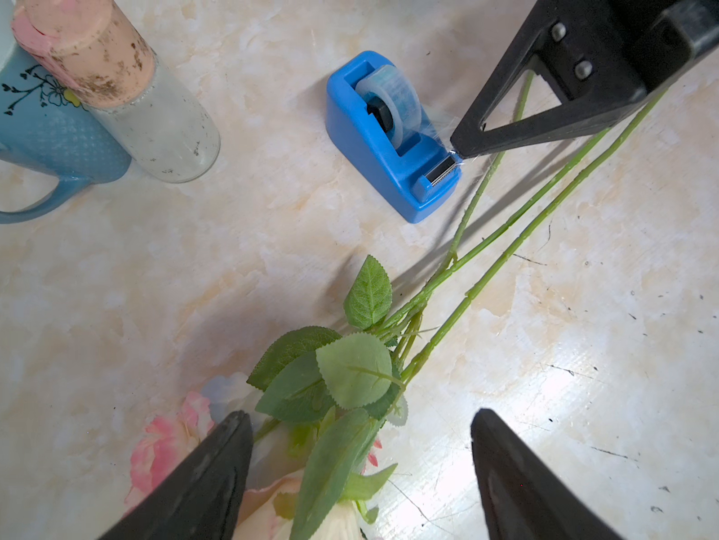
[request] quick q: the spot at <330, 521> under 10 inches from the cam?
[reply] yes
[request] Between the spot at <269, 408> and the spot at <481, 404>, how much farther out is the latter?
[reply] roughly 2.5 inches
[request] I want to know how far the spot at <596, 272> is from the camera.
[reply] roughly 9.5 inches
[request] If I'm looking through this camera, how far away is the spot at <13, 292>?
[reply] roughly 9.1 inches
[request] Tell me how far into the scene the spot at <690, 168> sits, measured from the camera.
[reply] roughly 10.3 inches
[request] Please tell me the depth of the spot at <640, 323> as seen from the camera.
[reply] roughly 9.3 inches
